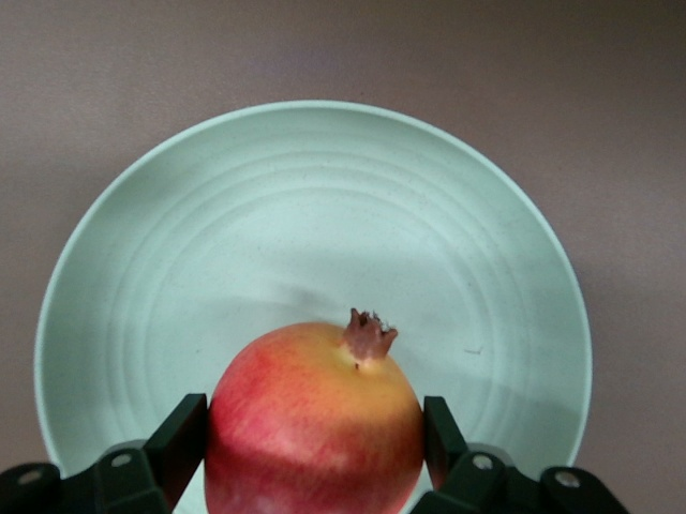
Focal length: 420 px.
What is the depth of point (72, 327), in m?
0.173
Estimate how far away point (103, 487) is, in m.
0.098
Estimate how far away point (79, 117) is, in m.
0.184
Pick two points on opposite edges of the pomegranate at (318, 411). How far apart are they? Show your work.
Physical size ≈ 7.1 cm
Edges: (209, 411), (420, 411)
Apparent size = 420 - 209 = 211 px
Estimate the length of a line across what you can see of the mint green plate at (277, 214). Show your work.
Physical size ≈ 21.0 cm
Edges: (48, 287), (579, 288)
Apparent size = √((579 - 48)² + (288 - 287)²) = 531 px
